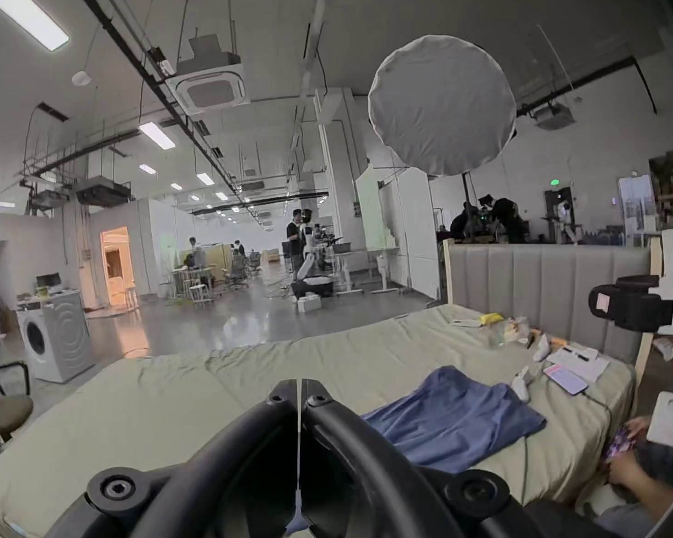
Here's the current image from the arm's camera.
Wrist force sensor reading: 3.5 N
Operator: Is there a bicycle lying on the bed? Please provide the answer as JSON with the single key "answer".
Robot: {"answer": "no"}
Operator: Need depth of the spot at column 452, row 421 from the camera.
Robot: 0.54 meters.
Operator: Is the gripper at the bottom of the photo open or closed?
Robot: The gripper is closed, with its fingertips nearly touching.
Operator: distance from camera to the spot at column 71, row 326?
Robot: 1.56 meters.
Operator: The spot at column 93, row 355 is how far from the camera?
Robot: 1.84 meters.
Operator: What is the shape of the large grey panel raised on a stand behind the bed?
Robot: Round, like a disc
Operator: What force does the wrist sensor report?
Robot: 3.5 N
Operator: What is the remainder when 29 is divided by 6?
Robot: Five
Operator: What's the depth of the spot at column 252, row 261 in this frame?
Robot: 7.05 meters.
